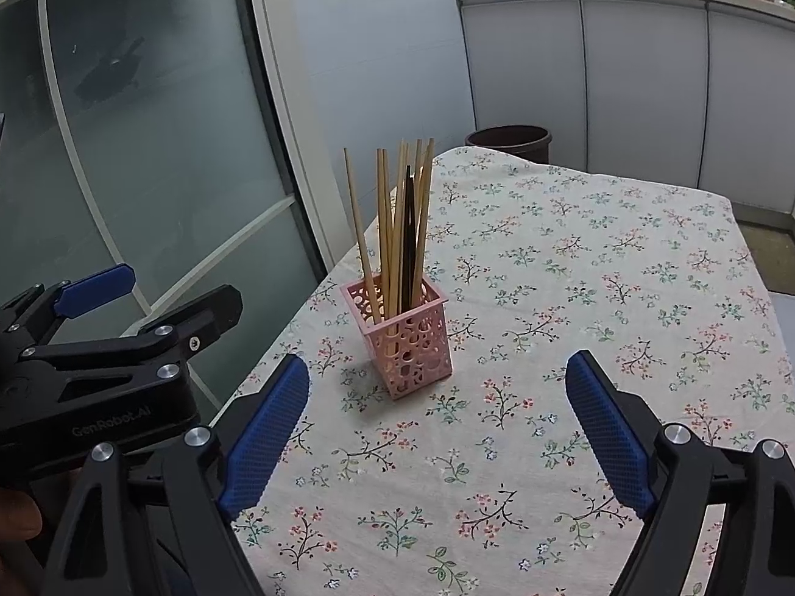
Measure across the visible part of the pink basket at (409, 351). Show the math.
Physical size ~ 7.2 cm
Edge pixels: (366, 343), (443, 310)
Apparent size = sqrt((443 - 366)**2 + (343 - 310)**2) = 84 px
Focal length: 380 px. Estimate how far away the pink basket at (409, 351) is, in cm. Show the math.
Depth = focal length * physical size / apparent size = 380 * 7.2 / 84 = 32.6 cm
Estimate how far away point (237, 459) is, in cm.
6.7
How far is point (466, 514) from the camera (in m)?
0.244
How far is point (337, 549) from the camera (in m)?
0.224
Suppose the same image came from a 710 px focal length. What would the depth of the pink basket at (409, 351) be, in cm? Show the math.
Depth = focal length * physical size / apparent size = 710 * 7.2 / 84 = 60.9 cm
